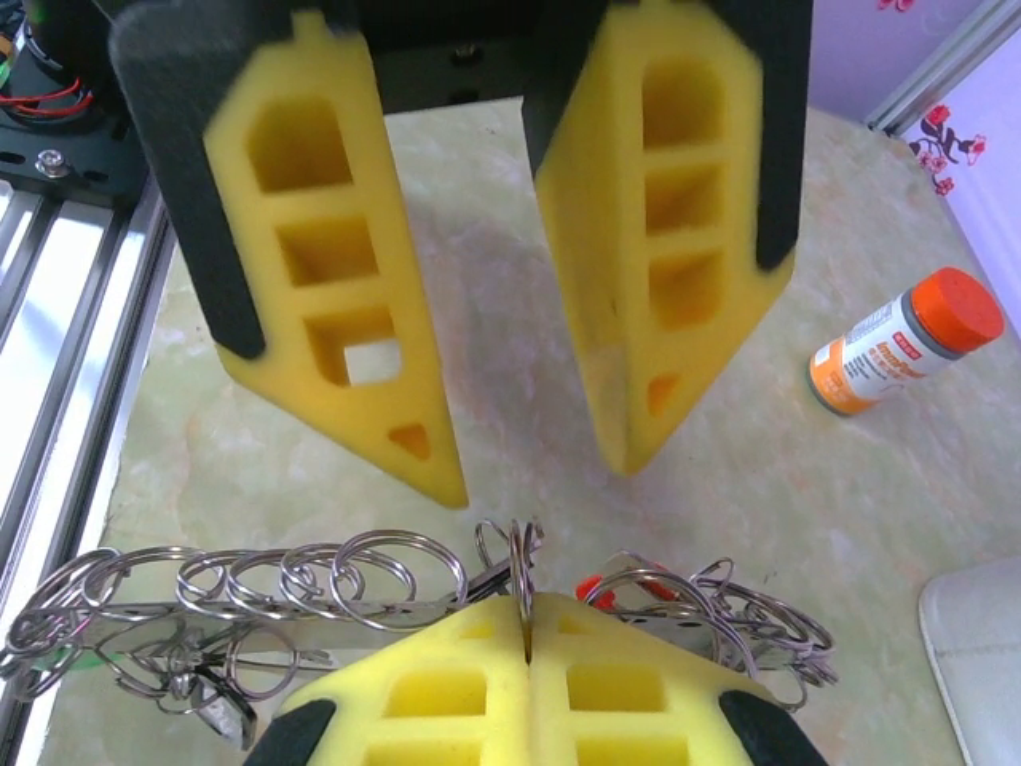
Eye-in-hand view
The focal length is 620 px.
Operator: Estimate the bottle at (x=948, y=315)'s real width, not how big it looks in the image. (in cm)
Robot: Close to 5.2 centimeters.
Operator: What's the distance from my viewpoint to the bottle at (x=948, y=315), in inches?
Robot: 14.1 inches, roughly.
